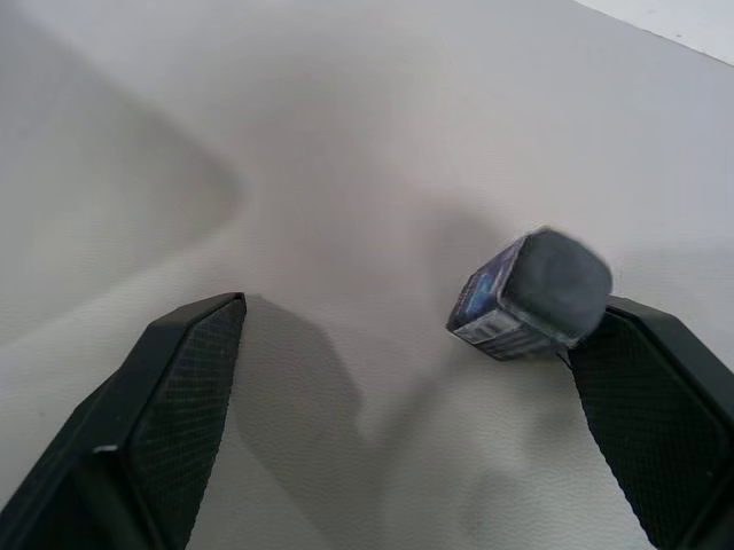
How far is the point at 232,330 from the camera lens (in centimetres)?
8.4

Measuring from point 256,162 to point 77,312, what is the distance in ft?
0.18

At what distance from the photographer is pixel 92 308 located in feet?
0.32

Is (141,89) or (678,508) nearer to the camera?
(678,508)

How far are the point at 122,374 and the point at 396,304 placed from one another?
57 mm

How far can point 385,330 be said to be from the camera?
0.327 feet

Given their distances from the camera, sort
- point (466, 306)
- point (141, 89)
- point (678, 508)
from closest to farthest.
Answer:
1. point (678, 508)
2. point (466, 306)
3. point (141, 89)

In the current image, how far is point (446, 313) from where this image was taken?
101 mm

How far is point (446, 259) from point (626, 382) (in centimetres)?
4.5

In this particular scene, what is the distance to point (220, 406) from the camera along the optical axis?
8.3cm

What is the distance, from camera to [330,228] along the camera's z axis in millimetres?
108

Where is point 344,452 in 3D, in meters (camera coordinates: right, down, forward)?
(-0.003, 0.036, 0.090)

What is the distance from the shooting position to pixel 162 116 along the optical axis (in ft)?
0.39

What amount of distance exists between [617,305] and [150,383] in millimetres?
76

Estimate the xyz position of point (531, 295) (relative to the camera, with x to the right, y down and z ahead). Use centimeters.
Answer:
(3.0, 0.4, 7.9)

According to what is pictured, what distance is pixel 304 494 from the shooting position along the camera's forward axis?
8.7cm

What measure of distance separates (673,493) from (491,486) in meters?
0.03

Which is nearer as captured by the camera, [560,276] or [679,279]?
[560,276]

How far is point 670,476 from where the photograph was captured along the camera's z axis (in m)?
0.06

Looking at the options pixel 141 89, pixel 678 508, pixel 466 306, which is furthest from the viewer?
pixel 141 89

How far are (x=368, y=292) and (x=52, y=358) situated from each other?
0.226 feet

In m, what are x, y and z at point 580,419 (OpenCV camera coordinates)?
(0.046, 0.030, 0.093)
